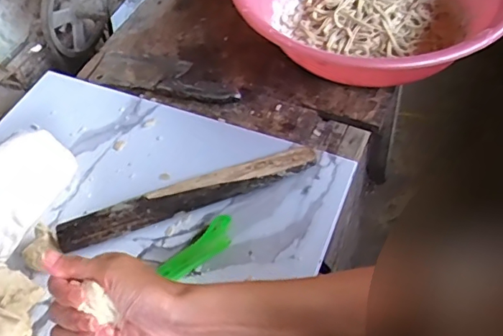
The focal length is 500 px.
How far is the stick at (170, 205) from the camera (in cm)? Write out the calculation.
Endpoints: (56, 240), (316, 152)
Real size ≈ 32.1 cm
Size in the image = √((316 - 56)² + (240 - 152)²) = 274 px
Distance from the camera = focal length · real size / size in the image = 500 · 32.1 / 274 = 58.6 cm
